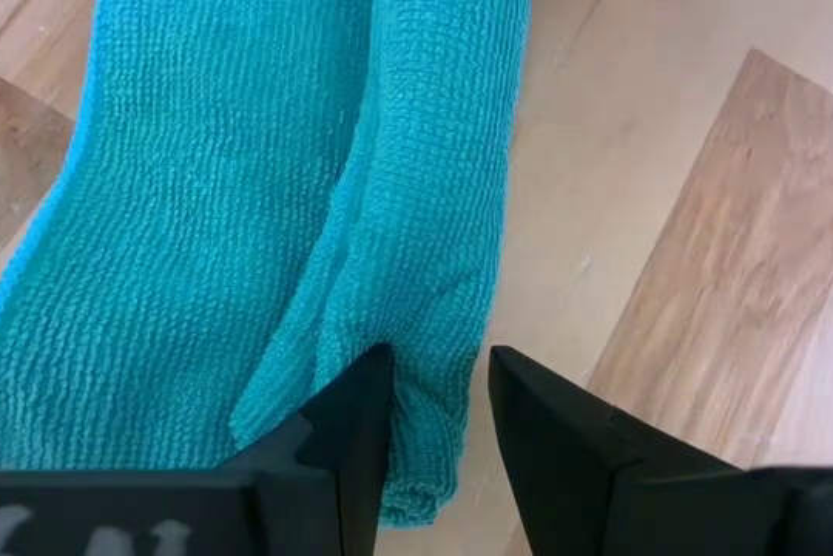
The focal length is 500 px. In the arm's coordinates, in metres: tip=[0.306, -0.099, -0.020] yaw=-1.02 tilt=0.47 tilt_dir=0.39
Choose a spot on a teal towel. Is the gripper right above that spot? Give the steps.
Teal towel: at (266, 232)
Going straight down, the gripper lands at: (434, 370)
Offset right in the picture ≈ -0.037 m
Offset up in the picture ≈ 0.030 m
Picture right, in the arm's axes = (cos(yaw), sin(yaw)) = (cos(-1.02), sin(-1.02)) = (0.523, -0.852)
Picture up, in the arm's axes = (-sin(yaw), cos(yaw)) = (0.852, 0.523)
Move = offset right × picture right + offset up × picture up = -0.037 × (0.523, -0.852) + 0.030 × (0.852, 0.523) = (0.006, 0.047) m
New position = tip + move = (0.306, -0.099) + (0.006, 0.047) = (0.312, -0.052) m
Distance to move = √(0.006² + 0.047²) = 0.047 m
Lined up (within 0.02 m)? 0.047 ≥ 0.02, so no
